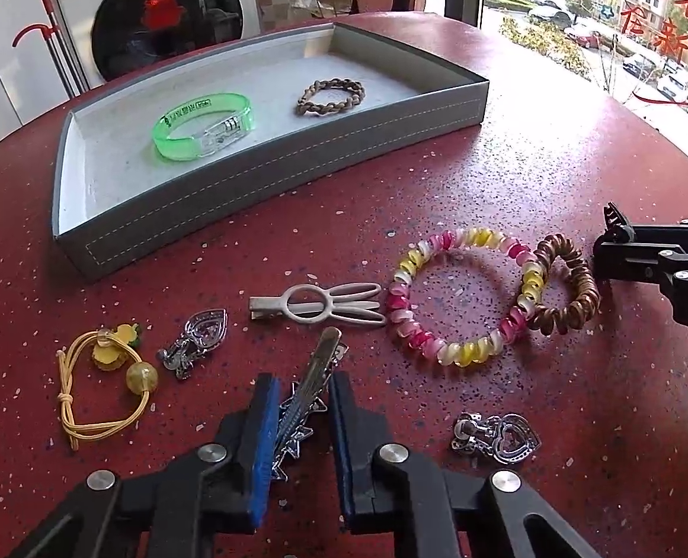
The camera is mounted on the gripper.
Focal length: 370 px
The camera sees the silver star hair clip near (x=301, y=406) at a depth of 11.9 cm.
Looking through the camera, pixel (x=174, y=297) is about 15.5 cm away.
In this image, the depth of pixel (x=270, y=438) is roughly 8.5 cm.
